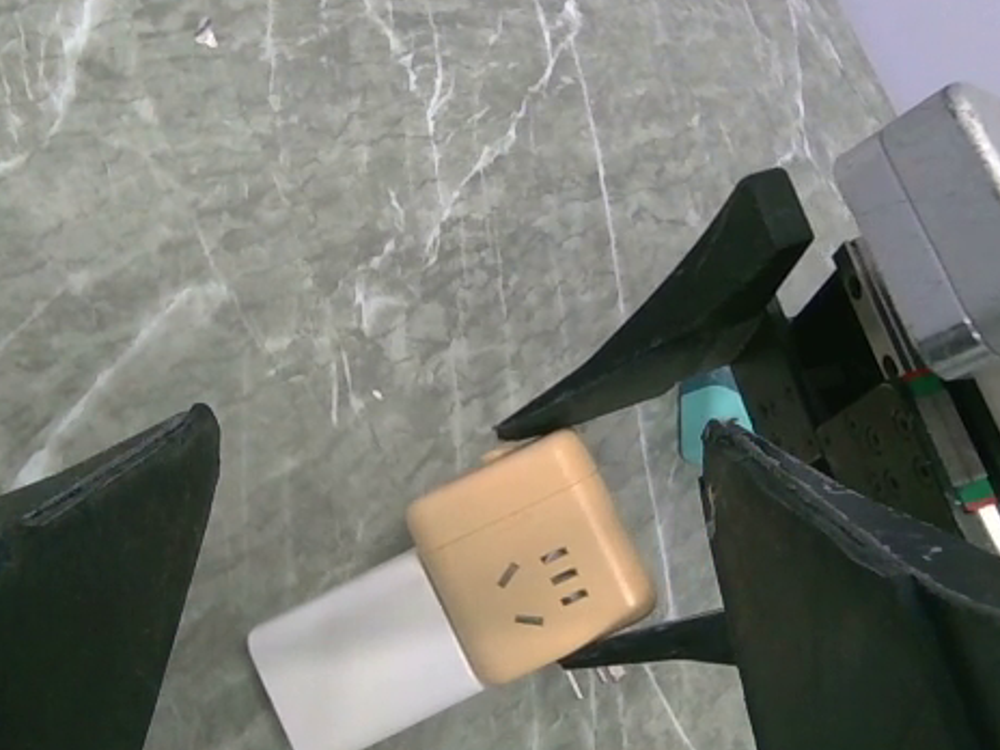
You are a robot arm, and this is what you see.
the beige socket cube at pixel <524, 546> depth (from camera) ... 23.6 cm
the beige socket cube at pixel <524, 546> measured width ... 5.5 cm
